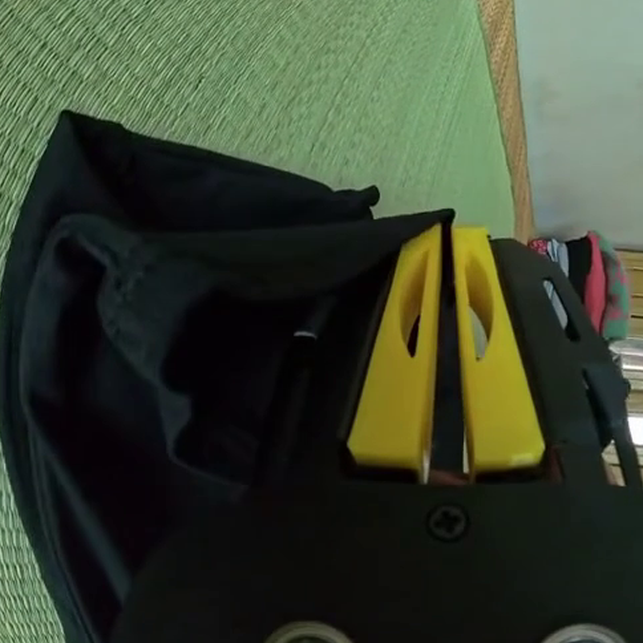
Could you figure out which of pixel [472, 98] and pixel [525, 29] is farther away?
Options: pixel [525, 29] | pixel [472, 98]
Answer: pixel [525, 29]
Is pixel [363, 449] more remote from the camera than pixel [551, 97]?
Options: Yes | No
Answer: No
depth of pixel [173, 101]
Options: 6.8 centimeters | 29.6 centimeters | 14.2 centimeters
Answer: 14.2 centimeters
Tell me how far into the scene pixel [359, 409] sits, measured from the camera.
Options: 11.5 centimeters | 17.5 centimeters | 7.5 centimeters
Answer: 7.5 centimeters
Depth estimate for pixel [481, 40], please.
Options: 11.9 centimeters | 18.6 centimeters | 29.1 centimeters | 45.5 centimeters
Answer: 45.5 centimeters
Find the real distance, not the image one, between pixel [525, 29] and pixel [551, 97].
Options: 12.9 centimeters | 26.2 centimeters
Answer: 26.2 centimeters
